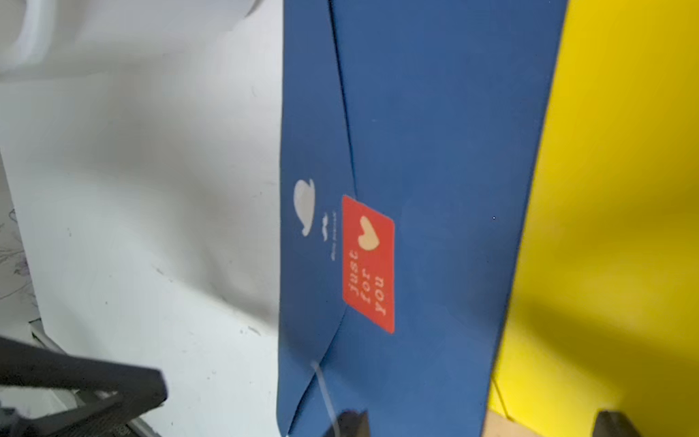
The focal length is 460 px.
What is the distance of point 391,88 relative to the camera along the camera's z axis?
12.7cm

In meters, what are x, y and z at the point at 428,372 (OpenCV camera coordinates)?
(0.026, 0.045, 0.148)

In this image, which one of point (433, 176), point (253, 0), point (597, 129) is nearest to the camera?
point (597, 129)

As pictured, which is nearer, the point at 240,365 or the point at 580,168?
the point at 580,168

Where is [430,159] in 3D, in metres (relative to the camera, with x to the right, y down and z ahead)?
(0.023, -0.015, 0.122)

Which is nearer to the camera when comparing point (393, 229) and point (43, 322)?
point (393, 229)

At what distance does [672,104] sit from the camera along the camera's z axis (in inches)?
2.86

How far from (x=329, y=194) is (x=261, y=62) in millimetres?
56

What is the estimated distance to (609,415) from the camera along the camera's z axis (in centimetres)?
8.5

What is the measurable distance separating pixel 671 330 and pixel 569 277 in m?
0.024

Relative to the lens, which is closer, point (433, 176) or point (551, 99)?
point (551, 99)

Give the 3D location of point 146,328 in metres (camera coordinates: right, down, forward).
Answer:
(-0.130, 0.067, 0.367)

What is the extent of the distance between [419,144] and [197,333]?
0.707 feet

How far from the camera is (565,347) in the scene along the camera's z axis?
0.347 feet

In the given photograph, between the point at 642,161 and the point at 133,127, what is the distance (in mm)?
284

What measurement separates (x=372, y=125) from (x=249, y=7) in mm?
67

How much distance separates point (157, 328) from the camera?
34.9cm

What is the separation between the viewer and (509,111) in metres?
0.100

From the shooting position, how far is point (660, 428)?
0.092 m

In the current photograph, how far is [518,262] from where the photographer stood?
110 mm

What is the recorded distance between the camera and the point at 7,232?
0.685 meters

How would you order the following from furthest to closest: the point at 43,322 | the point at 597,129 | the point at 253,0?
the point at 43,322 → the point at 253,0 → the point at 597,129

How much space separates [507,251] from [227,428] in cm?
23.6
